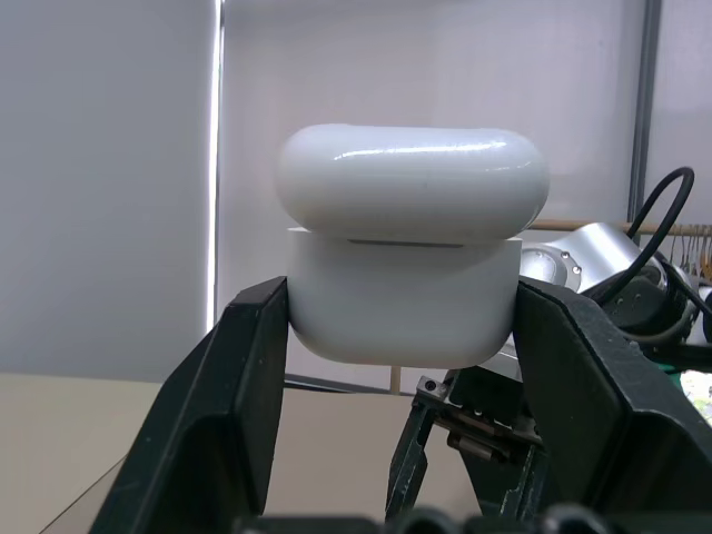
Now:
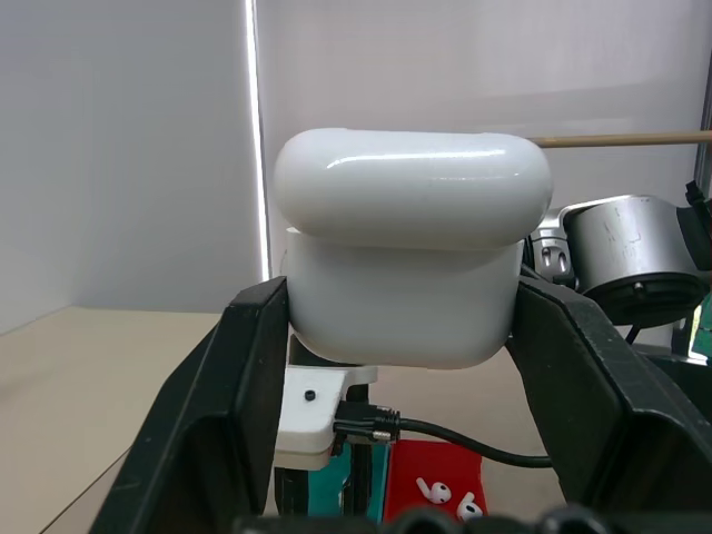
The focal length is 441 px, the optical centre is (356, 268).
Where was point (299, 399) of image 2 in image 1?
hidden
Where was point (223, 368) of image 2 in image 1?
on the gripper
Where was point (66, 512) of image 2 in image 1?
out of view
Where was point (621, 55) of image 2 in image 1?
[557, 149]
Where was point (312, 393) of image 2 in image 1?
hidden
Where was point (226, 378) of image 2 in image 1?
on the gripper
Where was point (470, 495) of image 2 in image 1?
out of view
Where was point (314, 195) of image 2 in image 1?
moved
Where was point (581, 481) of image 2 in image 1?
on the gripper
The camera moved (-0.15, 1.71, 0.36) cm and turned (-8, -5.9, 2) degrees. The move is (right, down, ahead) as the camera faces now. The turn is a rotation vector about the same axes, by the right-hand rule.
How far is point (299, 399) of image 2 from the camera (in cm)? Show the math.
Same point in image 1: hidden, so can't triangulate
Depth by eye ≈ 21.2 cm
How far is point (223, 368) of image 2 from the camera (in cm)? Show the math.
Same point in image 1: it moves with the camera, so can't triangulate
Depth by eye ≈ 6.5 cm
